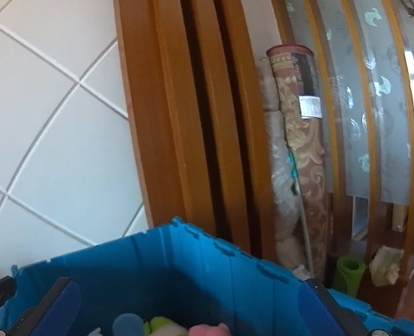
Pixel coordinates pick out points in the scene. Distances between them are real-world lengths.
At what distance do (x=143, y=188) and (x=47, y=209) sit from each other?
0.317m

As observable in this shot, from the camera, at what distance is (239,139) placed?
0.965 m

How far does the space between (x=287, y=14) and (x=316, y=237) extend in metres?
1.192

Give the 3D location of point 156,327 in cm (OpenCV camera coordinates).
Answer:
(-10.9, 35.4, 51.0)

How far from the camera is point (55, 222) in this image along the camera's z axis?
2.386ft

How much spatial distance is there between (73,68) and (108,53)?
130mm

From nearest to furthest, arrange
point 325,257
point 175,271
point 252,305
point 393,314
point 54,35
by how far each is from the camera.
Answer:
point 252,305
point 175,271
point 54,35
point 393,314
point 325,257

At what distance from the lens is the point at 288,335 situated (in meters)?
0.301

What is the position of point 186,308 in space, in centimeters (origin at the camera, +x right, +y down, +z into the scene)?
(-4.5, 33.0, 56.7)

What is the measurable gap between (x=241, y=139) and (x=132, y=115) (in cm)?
40.5

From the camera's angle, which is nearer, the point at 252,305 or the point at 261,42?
the point at 252,305

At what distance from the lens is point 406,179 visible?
94.7 centimetres

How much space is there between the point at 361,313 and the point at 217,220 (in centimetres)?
72.2

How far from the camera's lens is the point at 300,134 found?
106.3cm

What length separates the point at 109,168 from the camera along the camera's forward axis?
824mm

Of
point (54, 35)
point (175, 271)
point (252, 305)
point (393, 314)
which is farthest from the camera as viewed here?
point (393, 314)

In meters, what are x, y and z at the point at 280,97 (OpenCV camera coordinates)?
(0.312, -0.302, 1.081)

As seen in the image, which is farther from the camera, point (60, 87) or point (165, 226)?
point (60, 87)

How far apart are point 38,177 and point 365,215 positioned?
1581 millimetres

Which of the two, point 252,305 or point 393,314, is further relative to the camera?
point 393,314

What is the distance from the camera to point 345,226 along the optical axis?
127.3 centimetres

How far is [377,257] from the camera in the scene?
3.478 feet

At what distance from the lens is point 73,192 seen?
76.2cm
